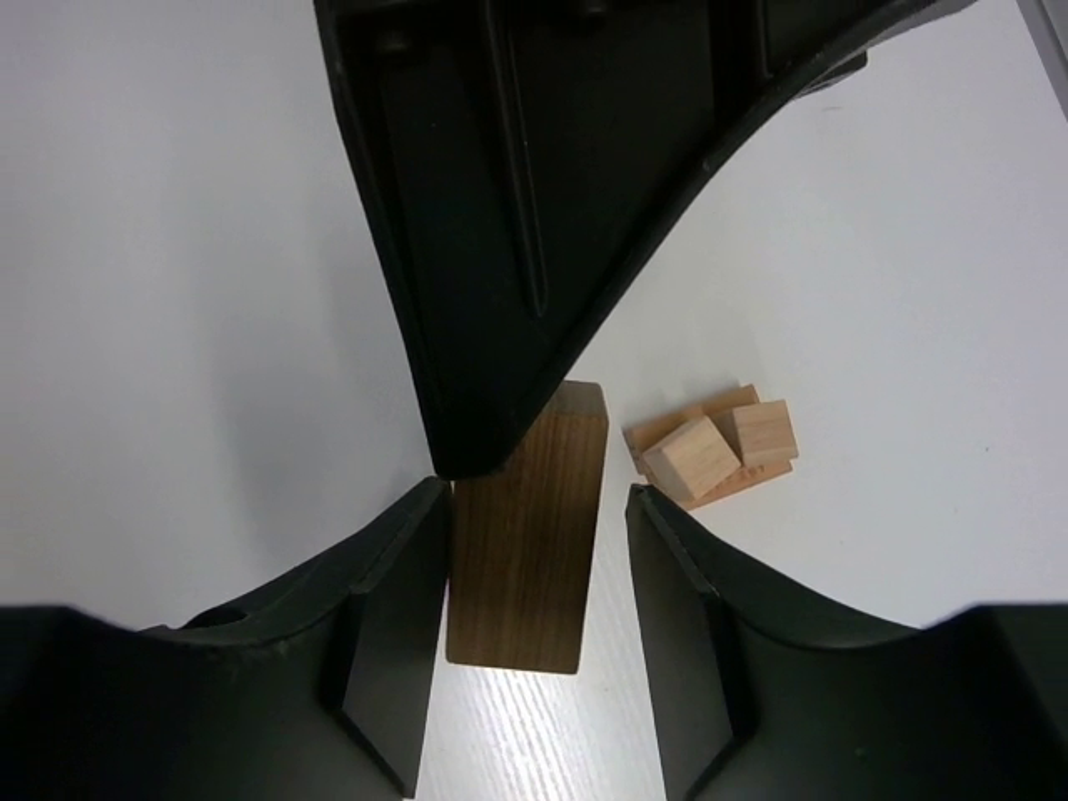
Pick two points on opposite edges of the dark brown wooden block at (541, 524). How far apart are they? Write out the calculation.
True span ≈ 2.9 cm
Edges: (456, 515), (594, 531)
Apparent span = √((594 − 456)² + (531 − 515)²) = 139 px
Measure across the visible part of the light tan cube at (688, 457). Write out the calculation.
True span ≈ 3.1 cm
Edges: (671, 434), (711, 488)
Apparent span = √((711 − 671)² + (488 − 434)²) = 67 px
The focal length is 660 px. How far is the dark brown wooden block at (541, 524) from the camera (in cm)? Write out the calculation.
Depth = focal length × true span / apparent span = 660 × 2.9 / 139 = 13.8 cm
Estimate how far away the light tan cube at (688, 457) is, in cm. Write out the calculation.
Depth = focal length × true span / apparent span = 660 × 3.1 / 67 = 30.5 cm
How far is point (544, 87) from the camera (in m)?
0.10
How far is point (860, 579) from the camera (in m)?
0.36
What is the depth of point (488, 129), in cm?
10.0
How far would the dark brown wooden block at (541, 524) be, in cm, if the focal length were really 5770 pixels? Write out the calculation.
Depth = focal length × true span / apparent span = 5770 × 2.9 / 139 = 120.4 cm
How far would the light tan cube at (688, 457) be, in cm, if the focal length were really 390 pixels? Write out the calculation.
Depth = focal length × true span / apparent span = 390 × 3.1 / 67 = 18.0 cm
